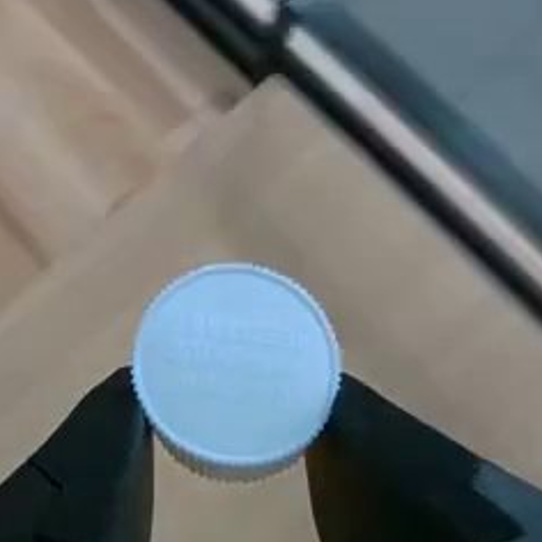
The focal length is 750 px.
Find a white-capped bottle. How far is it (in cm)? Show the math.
Position in the image: (237, 368)
Endpoints: (197, 270), (278, 471)
Size in the image = √((278 − 197)² + (471 − 270)²) = 217 px
Physical size ≈ 2.8 cm
Depth = focal length × physical size / size in the image = 750 × 2.8 / 217 = 9.7 cm
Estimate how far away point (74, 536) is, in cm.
6.0
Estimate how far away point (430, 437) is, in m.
0.082
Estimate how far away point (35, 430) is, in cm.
18.8
